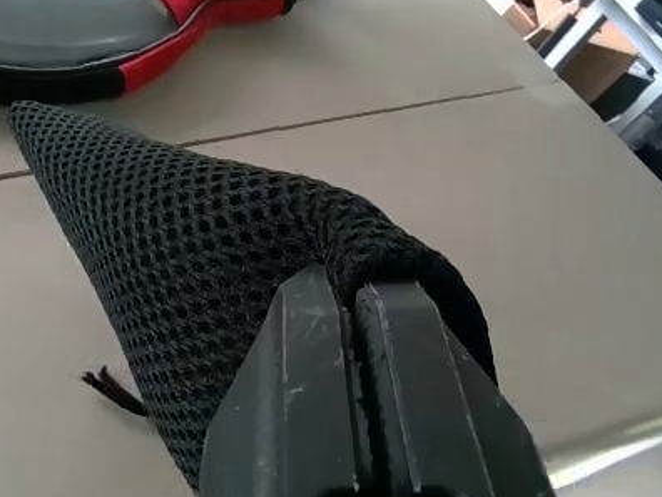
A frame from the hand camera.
Q1. Is the distance from the camera to the point at x=17, y=20 greater than the distance to the black pouch near x=198, y=250? Reply YES or NO.
A1. YES

Q2. What's nearer the camera in this picture, the point at x=76, y=230 or the point at x=274, y=56? Answer in a sentence.
A2. The point at x=76, y=230 is nearer the lens.

Q3. farther from camera: the point at x=495, y=122 or the point at x=144, y=61? Answer in a sentence.
A3. That's the point at x=495, y=122.

Q4. distance camera the point at x=101, y=109
(in centimetres) Tell me briefly.
A4. Maybe 26.9 cm.

Q5. Please tell me the depth of the point at x=194, y=337 as seen from the camera. (in centimetres) Tell me briefly.
A5. Maybe 11.6 cm.

